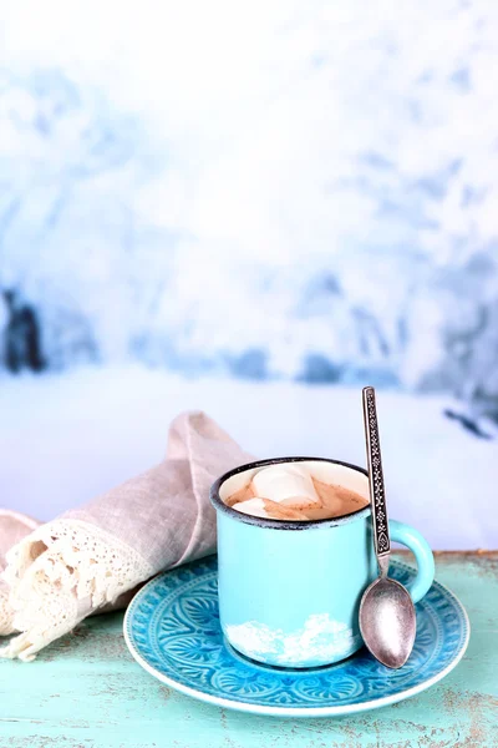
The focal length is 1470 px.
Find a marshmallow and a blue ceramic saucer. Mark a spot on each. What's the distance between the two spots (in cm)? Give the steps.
Marshmallow: pixel (285, 484), depth ≈ 75.7 cm
Blue ceramic saucer: pixel (259, 688), depth ≈ 70.3 cm
Gap across the image ≈ 9.5 cm
Depth gap = 75.7 - 70.3 = 5.4 cm
Distance = √(gap across the image² + depth gap²) = √(9.5² + 5.4²) = 10.9 cm
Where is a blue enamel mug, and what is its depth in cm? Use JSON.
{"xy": [300, 572], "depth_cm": 71.1}
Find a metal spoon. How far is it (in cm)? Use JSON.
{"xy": [385, 591], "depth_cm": 72.9}
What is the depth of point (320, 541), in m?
0.71
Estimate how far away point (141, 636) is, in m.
0.74
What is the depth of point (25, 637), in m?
0.76
